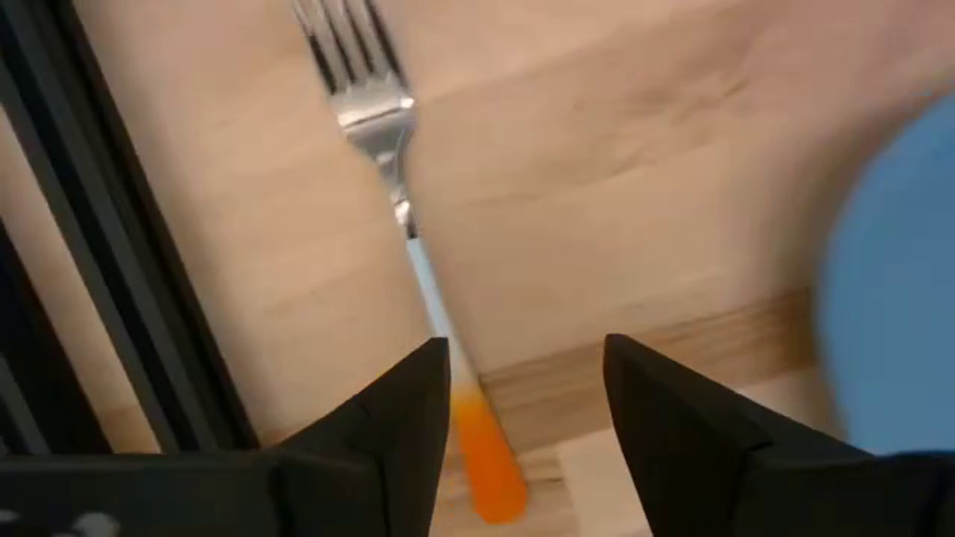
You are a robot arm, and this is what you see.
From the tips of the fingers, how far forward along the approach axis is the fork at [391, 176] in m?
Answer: 0.067 m
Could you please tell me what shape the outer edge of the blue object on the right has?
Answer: A smooth, rounded curve
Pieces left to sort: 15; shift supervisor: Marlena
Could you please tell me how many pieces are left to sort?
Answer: There are 15 pieces left to sort.
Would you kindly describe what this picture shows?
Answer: A fork with a white and orange handle lies on a wooden surface between dark rails and a blue object, with black gripper fingers at the bottom.
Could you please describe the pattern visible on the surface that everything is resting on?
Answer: It has a light brown wood grain with some darker streaks.
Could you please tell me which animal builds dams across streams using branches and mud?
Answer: Beavers build dams across streams using branches and mud.
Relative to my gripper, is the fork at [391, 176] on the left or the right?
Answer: left
